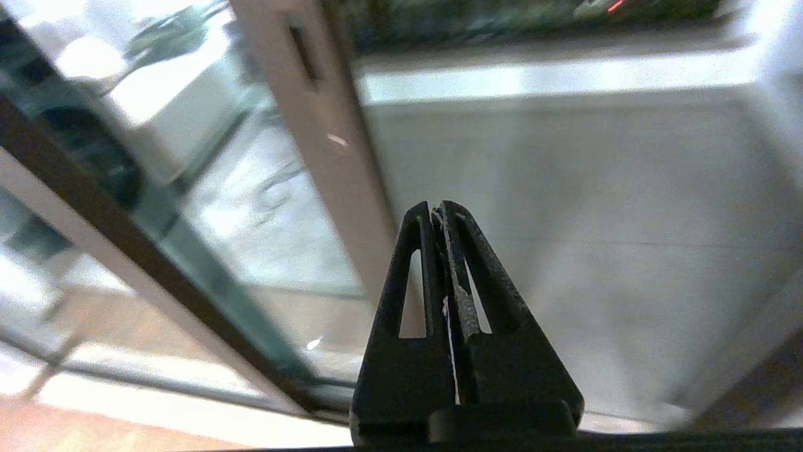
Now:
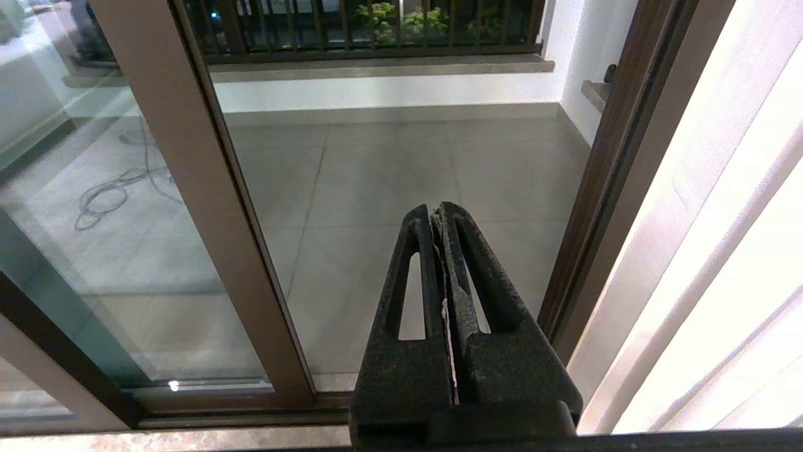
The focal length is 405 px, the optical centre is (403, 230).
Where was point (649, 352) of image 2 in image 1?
out of view
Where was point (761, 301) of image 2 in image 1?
out of view
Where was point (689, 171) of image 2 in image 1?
out of view
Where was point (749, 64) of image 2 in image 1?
out of view
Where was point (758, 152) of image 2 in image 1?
out of view
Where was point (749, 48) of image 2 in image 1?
out of view
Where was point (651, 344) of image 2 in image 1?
out of view
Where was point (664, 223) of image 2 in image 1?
out of view
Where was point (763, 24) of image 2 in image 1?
out of view
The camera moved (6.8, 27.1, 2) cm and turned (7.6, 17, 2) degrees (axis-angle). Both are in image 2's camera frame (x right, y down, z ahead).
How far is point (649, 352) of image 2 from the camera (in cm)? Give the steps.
Match in image 1: out of view, so can't triangulate
Estimated depth ≈ 62.2 cm
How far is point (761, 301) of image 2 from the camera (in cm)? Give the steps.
Match in image 1: out of view, so can't triangulate
Estimated depth ≈ 43.4 cm
